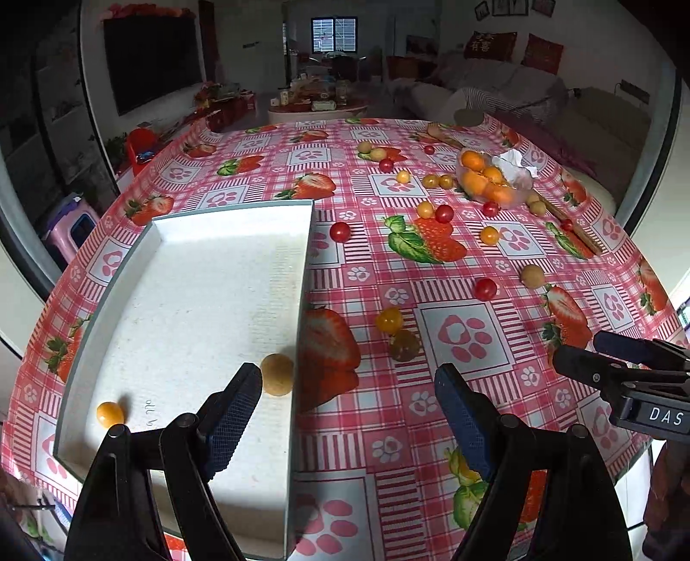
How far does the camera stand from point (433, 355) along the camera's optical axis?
187mm

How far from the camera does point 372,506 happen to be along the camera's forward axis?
0.122 meters

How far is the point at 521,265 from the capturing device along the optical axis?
25.1cm

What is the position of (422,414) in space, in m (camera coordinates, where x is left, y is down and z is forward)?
(-0.050, 0.079, 0.161)

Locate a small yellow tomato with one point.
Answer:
(110,413)

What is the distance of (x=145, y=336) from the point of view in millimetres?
186

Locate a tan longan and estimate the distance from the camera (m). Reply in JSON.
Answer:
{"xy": [277, 373], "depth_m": 0.153}

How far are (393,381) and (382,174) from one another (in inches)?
12.08

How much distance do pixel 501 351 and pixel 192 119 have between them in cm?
336.9

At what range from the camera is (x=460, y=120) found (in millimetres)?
1086

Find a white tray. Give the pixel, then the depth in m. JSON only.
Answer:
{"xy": [130, 276], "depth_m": 0.215}

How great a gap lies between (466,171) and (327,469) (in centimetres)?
35.6

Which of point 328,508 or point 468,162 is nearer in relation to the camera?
point 328,508

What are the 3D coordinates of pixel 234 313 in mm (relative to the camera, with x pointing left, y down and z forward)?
(93, 15, 205)

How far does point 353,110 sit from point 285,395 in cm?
183.5

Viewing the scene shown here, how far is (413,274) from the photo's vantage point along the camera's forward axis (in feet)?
0.782

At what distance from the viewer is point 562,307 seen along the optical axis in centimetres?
21.2

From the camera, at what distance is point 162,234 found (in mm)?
266

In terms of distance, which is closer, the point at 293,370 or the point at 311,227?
the point at 293,370

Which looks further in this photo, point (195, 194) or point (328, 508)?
point (195, 194)
